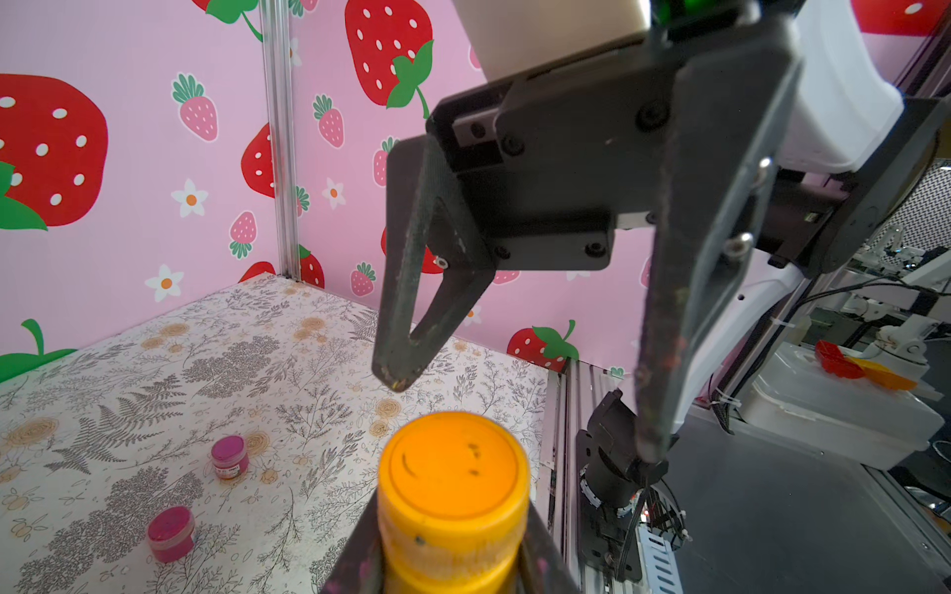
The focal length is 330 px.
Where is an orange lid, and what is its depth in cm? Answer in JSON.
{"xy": [453, 465], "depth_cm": 6.8}
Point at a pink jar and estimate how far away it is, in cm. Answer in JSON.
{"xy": [229, 454], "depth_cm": 37.3}
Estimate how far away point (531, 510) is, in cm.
7.7
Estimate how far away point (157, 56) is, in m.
0.49
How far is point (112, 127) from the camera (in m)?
0.47
